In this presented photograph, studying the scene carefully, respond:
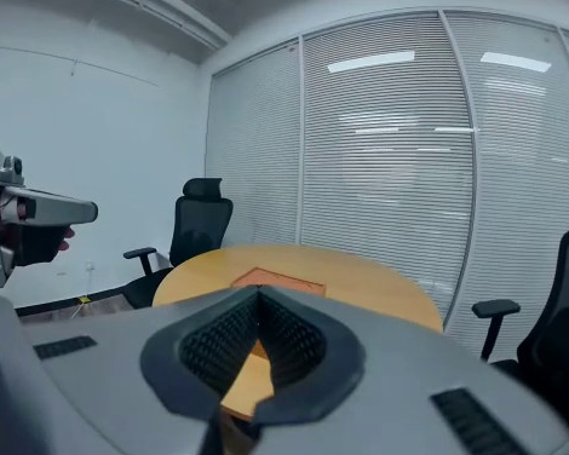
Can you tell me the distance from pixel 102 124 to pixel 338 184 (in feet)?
6.563

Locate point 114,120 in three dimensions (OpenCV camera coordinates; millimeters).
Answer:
(-1498, -901, 1035)

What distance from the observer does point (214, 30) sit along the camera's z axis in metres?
1.150

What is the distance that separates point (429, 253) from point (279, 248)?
2.953ft

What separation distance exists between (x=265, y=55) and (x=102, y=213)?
2.071m

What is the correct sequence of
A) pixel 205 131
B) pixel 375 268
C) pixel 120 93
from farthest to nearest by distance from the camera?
pixel 205 131
pixel 120 93
pixel 375 268

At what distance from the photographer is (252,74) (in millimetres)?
1307

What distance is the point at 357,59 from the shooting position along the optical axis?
0.903m

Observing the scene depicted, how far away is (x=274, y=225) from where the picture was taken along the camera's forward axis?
57.30 inches

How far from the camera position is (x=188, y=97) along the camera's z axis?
1575 mm

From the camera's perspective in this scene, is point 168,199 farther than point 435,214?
Yes

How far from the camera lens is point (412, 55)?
737 millimetres

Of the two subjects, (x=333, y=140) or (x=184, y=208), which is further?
(x=184, y=208)

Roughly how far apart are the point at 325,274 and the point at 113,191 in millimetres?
1803

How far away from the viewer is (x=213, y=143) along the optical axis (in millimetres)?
1654

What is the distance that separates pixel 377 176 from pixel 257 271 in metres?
0.903

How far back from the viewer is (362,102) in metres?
0.972

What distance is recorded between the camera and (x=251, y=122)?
4.595ft

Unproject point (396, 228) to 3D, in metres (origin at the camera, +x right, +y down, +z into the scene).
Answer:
(0.674, 0.019, 1.037)

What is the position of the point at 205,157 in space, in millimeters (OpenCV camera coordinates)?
(-842, -730, 1736)

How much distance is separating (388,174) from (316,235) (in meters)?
0.609

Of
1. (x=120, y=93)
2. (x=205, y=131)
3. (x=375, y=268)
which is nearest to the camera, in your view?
(x=375, y=268)

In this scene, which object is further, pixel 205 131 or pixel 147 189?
pixel 205 131
